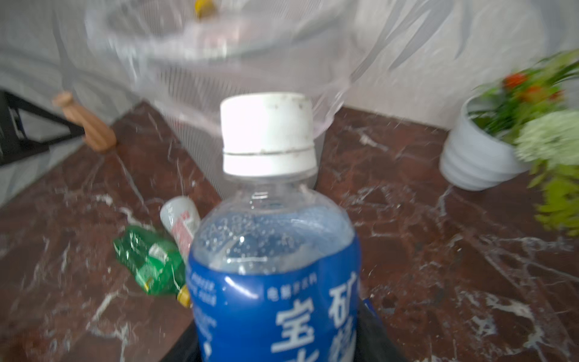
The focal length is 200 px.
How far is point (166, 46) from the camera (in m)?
0.14
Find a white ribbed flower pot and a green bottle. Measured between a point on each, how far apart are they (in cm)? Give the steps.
White ribbed flower pot: pixel (479, 162), depth ≈ 31.8 cm
Green bottle: pixel (149, 254), depth ≈ 31.2 cm
Gap across the image ≈ 52.8 cm
Depth gap = 31.8 - 31.2 = 0.6 cm
Total distance = √(gap across the image² + depth gap²) = √(52.8² + 0.6²) = 52.8 cm
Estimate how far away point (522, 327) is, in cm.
26.1
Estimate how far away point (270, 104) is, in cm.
6.2
